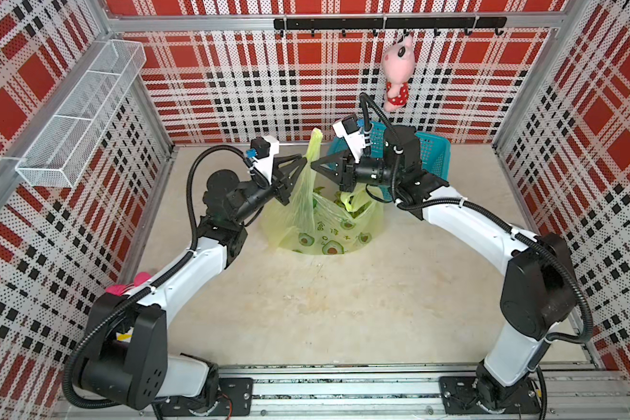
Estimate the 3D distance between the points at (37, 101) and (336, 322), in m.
0.812
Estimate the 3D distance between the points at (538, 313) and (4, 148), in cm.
90.8
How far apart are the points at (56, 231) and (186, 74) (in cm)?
55.1
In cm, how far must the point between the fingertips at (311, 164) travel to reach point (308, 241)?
22.8
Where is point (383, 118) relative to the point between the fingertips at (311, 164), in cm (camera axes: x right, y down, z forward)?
12.3, -7.0, -18.1
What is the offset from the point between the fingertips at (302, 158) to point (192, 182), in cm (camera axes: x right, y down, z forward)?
-20.9, 5.1, -8.1
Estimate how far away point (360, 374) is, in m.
0.785
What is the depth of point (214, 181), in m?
0.619
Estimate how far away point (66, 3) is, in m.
0.794
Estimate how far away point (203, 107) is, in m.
1.160
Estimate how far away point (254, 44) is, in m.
0.988
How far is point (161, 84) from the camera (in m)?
1.087
